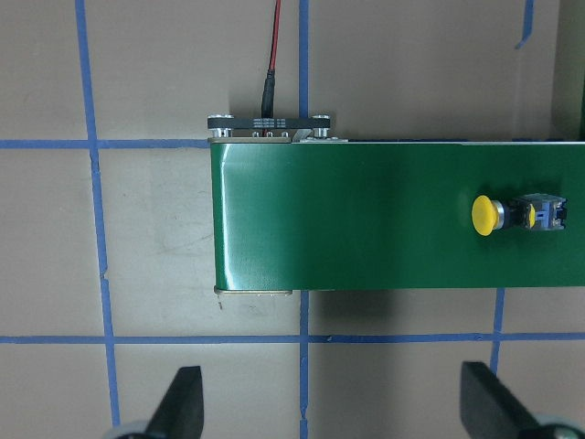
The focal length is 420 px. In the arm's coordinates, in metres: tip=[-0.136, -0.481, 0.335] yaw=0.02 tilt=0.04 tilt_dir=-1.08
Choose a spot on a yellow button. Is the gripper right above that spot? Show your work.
Yellow button: at (484, 212)
Where the gripper would land: (304, 238)
Error right in the picture ~ 0.174 m
Error up in the picture ~ 0.025 m
Picture right, in the arm's axes = (cos(yaw), sin(yaw)) = (cos(0.02), sin(0.02)) = (1.000, 0.020)
Picture up, in the arm's axes = (-sin(yaw), cos(yaw)) = (-0.020, 1.000)
Move = error right * picture right + error up * picture up = 0.174 * (1.000, 0.020) + 0.025 * (-0.020, 1.000) = (0.173, 0.028) m
Goal = tip + move = (-0.136, -0.481) + (0.173, 0.028) = (0.037, -0.453) m
Length of the move = sqrt(0.173**2 + 0.028**2) = 0.175 m
Lined up (within 0.02 m)? 0.175 >= 0.02, so no
